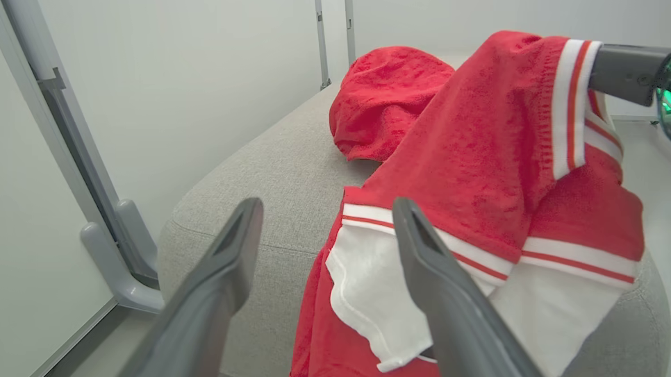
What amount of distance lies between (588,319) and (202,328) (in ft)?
0.683

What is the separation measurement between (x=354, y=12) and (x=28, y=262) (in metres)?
1.331

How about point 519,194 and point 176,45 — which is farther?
point 176,45

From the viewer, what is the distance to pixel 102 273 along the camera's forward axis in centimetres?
64.0

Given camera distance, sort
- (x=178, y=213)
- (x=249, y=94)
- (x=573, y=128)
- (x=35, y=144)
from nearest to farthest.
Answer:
1. (x=573, y=128)
2. (x=178, y=213)
3. (x=35, y=144)
4. (x=249, y=94)

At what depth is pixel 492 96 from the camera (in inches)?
7.39

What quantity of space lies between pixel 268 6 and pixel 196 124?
491mm

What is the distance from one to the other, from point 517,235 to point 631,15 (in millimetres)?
1291

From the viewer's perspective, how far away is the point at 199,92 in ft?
2.717

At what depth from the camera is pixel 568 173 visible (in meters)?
0.172

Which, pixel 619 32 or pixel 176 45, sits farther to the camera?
pixel 619 32

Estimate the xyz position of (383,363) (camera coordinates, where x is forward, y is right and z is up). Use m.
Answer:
(0.228, 0.033, -0.118)

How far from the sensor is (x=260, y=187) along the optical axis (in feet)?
1.378

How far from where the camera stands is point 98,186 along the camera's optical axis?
0.619 m

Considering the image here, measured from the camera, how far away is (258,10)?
1.010 m

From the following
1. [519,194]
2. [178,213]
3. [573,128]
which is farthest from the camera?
[178,213]

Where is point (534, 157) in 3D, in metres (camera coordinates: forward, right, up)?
(0.180, 0.107, 0.016)

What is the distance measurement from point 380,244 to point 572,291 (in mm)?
114

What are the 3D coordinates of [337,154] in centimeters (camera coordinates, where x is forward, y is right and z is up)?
(45.2, 0.4, 4.5)

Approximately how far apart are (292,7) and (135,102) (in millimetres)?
748

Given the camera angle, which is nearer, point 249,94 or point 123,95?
point 123,95

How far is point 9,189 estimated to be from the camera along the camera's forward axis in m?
0.485

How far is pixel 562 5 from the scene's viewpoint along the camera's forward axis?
1066 millimetres
